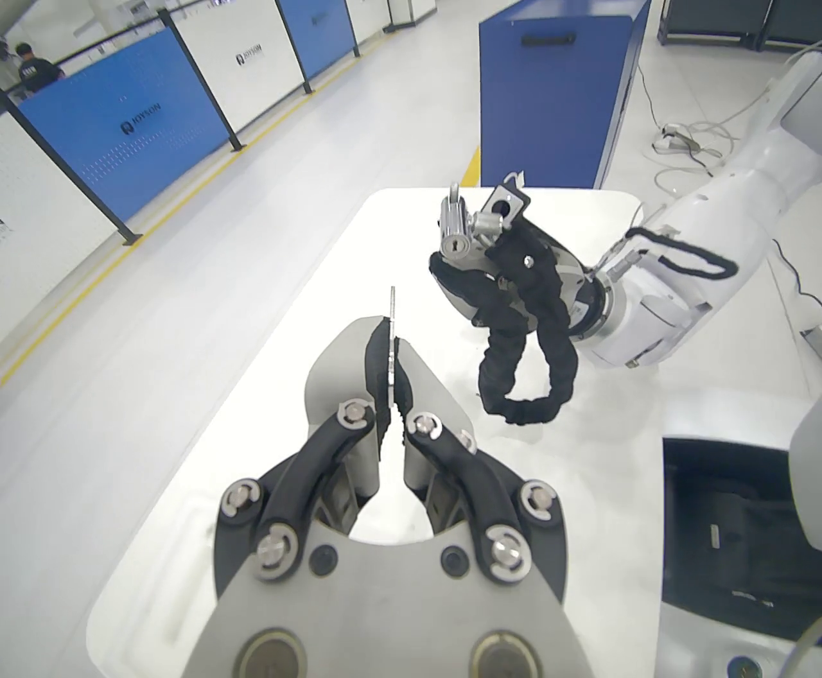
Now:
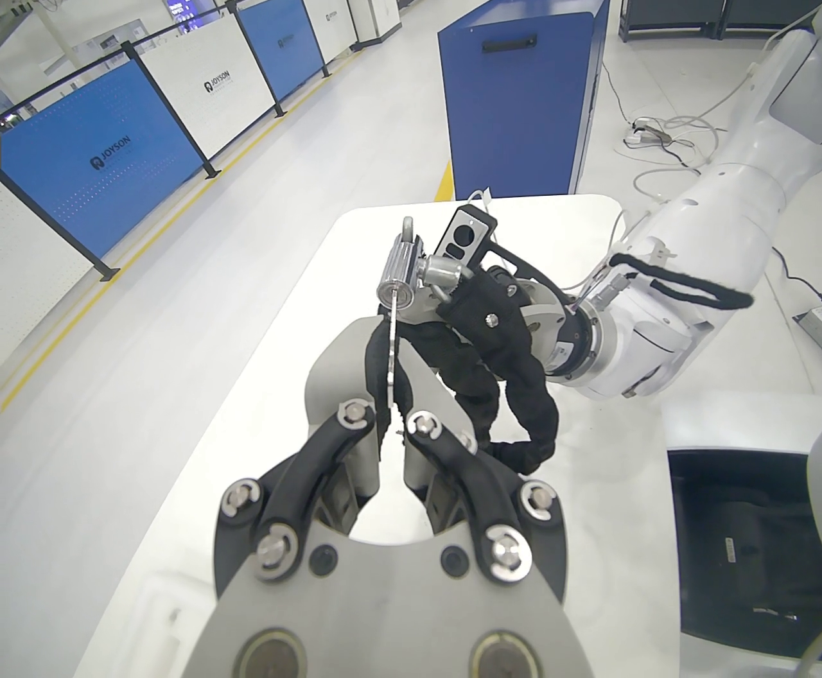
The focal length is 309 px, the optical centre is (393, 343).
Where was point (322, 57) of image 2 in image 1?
[354, 37]
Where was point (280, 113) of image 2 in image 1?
[308, 91]
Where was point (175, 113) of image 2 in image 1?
[206, 83]
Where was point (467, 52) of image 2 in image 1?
[506, 44]
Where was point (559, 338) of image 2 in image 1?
[577, 298]
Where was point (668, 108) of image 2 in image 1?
[698, 115]
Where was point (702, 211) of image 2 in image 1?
[712, 206]
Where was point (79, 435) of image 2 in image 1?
[98, 390]
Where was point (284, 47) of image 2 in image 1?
[318, 24]
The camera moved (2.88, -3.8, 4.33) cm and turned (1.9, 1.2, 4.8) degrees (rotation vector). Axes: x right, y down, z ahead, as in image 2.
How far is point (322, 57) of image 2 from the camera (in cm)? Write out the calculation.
In image 1: (354, 37)
Lens distortion: too large to triangulate
Depth ≈ 408.2 cm
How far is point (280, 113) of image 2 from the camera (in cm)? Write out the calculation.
In image 1: (308, 91)
Lens distortion: too large to triangulate
Depth ≈ 359.7 cm
